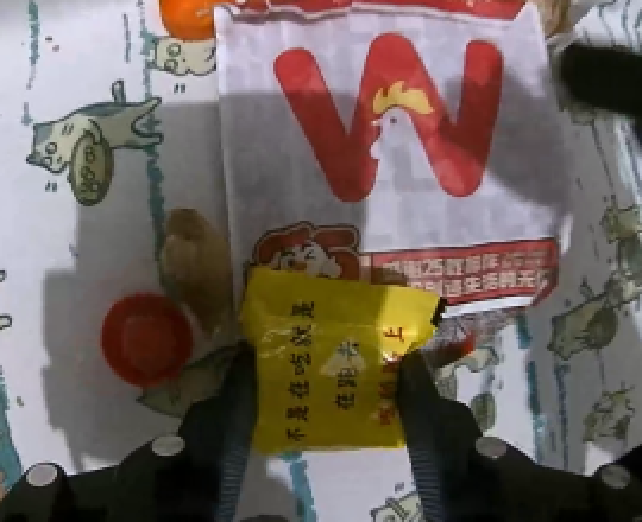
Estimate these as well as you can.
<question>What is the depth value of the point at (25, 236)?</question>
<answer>About 12.5 centimeters.</answer>
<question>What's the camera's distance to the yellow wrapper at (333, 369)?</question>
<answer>About 12.4 centimeters.</answer>
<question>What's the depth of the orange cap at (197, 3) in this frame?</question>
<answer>About 14.1 centimeters.</answer>
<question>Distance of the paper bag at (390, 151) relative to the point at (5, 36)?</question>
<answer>About 16.3 centimeters.</answer>
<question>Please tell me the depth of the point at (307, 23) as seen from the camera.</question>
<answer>About 12.5 centimeters.</answer>
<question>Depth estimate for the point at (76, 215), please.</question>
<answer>About 13.1 centimeters.</answer>
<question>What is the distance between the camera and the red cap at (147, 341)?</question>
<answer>About 13.0 centimeters.</answer>
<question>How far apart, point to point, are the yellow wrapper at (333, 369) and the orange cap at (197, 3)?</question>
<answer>About 14.2 centimeters.</answer>
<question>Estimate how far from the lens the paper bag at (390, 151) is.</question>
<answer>About 13.0 centimeters.</answer>
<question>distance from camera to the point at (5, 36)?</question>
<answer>About 12.5 centimeters.</answer>
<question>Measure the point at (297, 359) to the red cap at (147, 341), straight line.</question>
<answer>About 4.9 centimeters.</answer>
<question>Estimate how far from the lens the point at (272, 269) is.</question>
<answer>About 13.2 centimeters.</answer>
